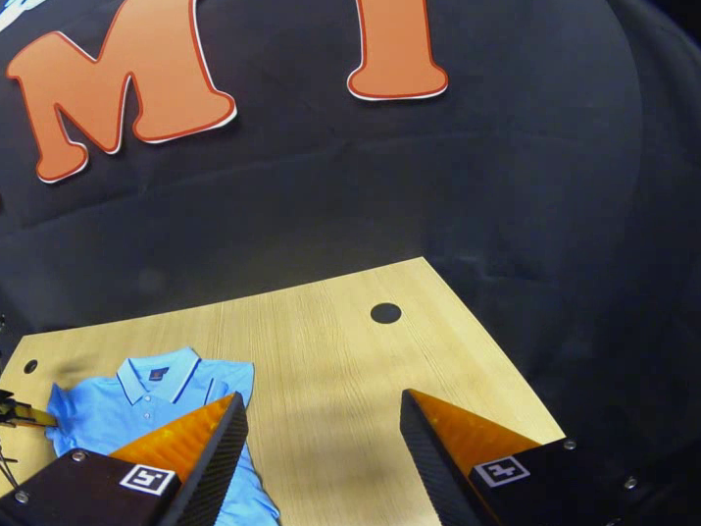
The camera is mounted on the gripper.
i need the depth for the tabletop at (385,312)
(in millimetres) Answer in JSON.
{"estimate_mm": 535}

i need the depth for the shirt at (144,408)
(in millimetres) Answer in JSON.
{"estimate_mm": 358}

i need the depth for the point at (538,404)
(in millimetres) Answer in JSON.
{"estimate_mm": 326}

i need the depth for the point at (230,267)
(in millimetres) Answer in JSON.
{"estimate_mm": 543}

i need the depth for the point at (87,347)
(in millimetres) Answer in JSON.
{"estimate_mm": 480}

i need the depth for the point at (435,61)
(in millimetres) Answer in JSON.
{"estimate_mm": 361}

